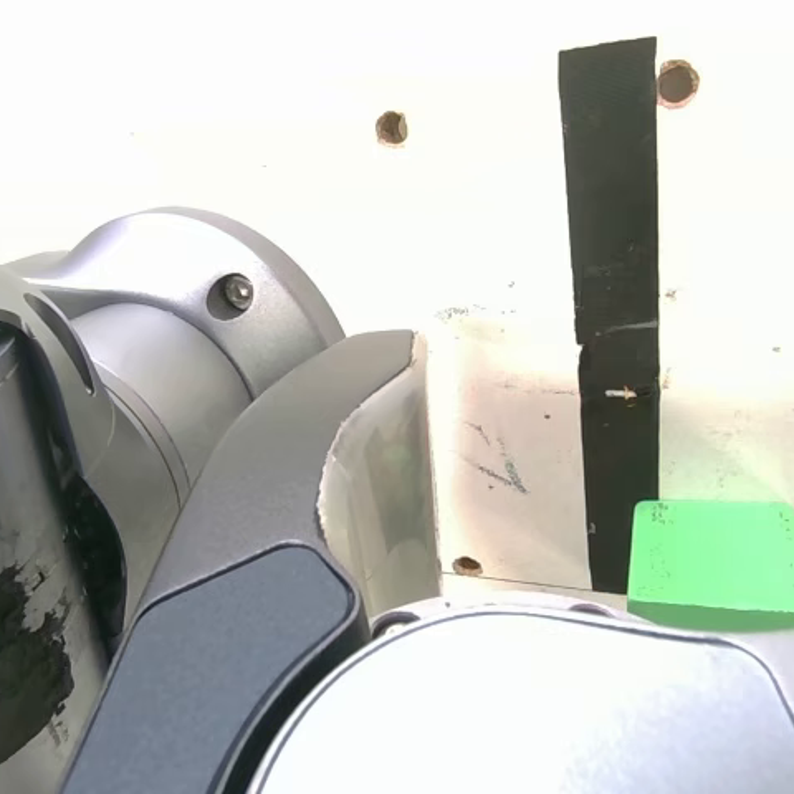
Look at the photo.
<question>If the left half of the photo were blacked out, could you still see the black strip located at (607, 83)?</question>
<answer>Yes.</answer>
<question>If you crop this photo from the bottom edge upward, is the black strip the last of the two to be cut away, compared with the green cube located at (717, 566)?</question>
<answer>Yes.</answer>
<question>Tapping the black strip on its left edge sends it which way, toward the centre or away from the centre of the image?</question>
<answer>Away from the centre.</answer>
